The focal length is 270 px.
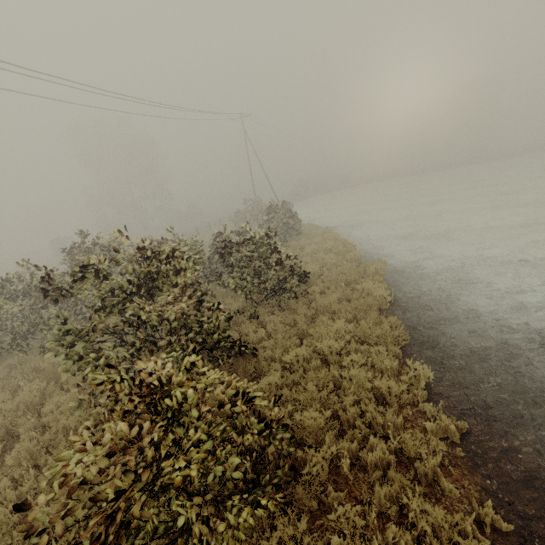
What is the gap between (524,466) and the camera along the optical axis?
12.2 ft

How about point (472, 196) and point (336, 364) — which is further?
point (472, 196)

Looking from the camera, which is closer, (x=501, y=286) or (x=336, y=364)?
(x=336, y=364)

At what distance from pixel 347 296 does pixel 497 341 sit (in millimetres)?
3804

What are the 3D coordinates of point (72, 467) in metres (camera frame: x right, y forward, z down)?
(-1.41, 1.93, 1.38)

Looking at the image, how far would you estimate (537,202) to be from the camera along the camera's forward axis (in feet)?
56.9

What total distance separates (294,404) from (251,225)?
23552mm

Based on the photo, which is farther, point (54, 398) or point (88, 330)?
point (54, 398)

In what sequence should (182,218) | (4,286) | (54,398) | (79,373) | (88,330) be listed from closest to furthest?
(88,330) → (54,398) → (79,373) → (4,286) → (182,218)

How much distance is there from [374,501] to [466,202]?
79.7 feet

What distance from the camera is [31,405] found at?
672 centimetres

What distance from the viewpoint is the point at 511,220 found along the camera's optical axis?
14555mm

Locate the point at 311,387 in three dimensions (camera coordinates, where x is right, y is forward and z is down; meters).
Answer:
(0.70, 4.91, 2.08)

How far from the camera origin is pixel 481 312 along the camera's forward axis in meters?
7.23

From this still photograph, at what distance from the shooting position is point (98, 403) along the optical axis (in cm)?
656

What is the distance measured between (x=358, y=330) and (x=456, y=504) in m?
3.60

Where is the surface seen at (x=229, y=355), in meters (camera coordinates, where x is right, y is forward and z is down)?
(-0.90, 5.71, 1.74)

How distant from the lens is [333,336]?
6.62 m

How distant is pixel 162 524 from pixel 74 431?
4.58 metres

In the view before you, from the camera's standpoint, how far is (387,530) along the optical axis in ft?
10.4

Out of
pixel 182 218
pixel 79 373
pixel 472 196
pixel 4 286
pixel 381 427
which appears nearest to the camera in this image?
pixel 381 427

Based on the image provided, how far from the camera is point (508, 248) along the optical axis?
1105 cm
